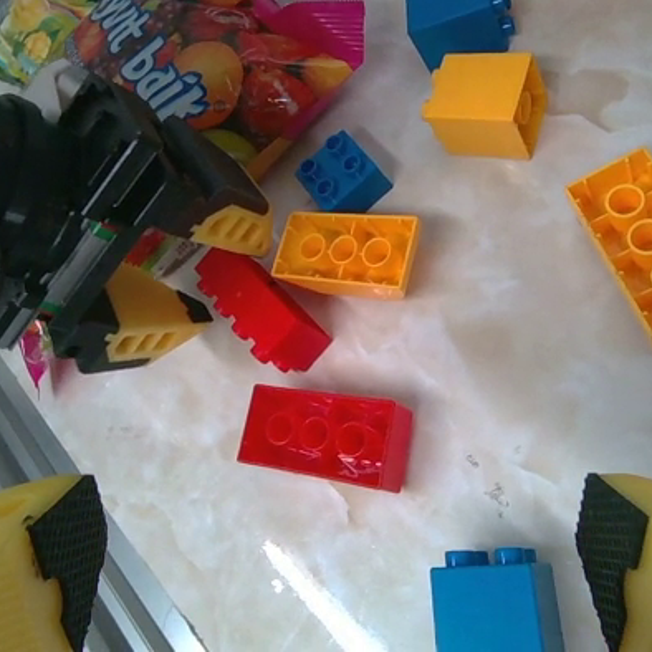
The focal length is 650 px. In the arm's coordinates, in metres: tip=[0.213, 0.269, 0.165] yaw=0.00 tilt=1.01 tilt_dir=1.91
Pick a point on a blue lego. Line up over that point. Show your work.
Blue lego: pixel (495, 603)
Going straight down, the gripper lands at: (559, 555)
Gap right in the image ≈ -0.015 m
Gap up in the image ≈ -0.014 m
Image right, in the arm's axes = (cos(yaw), sin(yaw)) = (cos(0.00), sin(0.00)) = (1.000, 0.000)
Image up, in the arm's axes = (-sin(yaw), cos(yaw)) = (0.000, 1.000)
Move = gap right * image right + gap up * image up = -0.015 * (1.000, 0.000) + (-0.014) * (0.000, 1.000) = (-0.015, -0.014) m
Goal = tip + move = (0.213, 0.269) + (-0.015, -0.014) = (0.198, 0.255) m
Distance to move = sqrt((-0.015)^2 + (-0.014)^2) = 0.021 m
Lined up already (within 0.02 m)? 0.021 >= 0.02, so no
